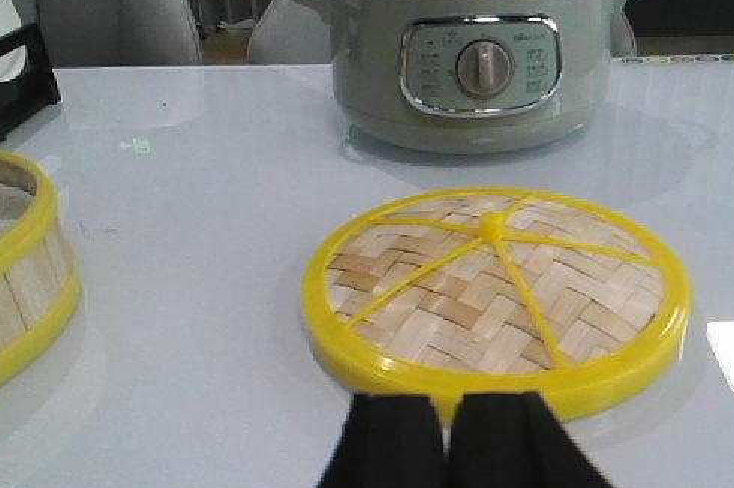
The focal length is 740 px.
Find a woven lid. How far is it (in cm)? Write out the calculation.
Location: (448, 295)
Edge pixels: (304, 305), (688, 300)
Span in pixels = sqrt((688 - 304)**2 + (305 - 300)**2) = 384 px
True span ~ 21.0 cm
Distance = focal length * true span / span in pixels = 740 * 21.0 / 384 = 40.5 cm
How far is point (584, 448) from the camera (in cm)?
33.7
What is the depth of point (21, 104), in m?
0.71
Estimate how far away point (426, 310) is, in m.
0.38
